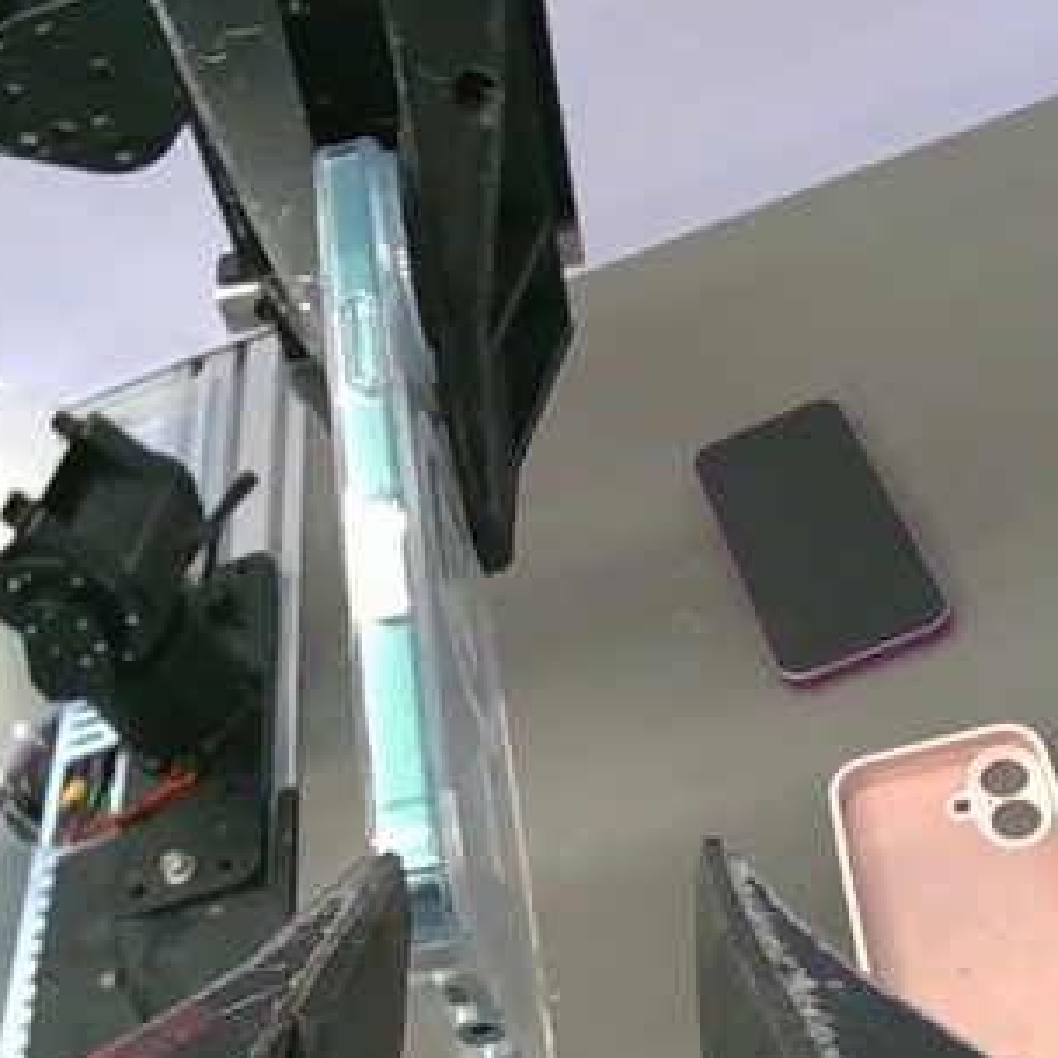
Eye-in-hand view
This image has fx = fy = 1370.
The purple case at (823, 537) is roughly 68 mm across.
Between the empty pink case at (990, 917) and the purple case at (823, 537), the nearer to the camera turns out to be the empty pink case.
